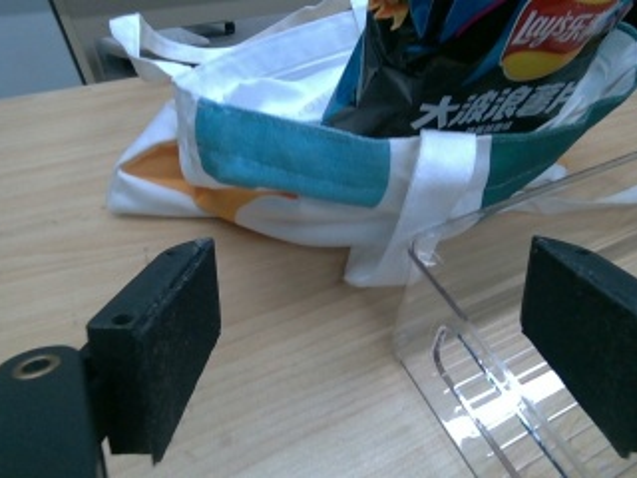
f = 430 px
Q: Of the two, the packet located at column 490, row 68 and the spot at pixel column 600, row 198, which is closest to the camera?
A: The packet located at column 490, row 68
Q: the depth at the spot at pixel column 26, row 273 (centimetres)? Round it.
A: 27 cm
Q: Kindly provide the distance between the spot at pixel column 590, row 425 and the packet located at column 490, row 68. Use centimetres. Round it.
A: 17 cm
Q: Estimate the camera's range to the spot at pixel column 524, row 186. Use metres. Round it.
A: 0.22 m
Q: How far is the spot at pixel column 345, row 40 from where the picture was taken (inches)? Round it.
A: 14 in
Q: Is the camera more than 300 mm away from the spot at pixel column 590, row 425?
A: No
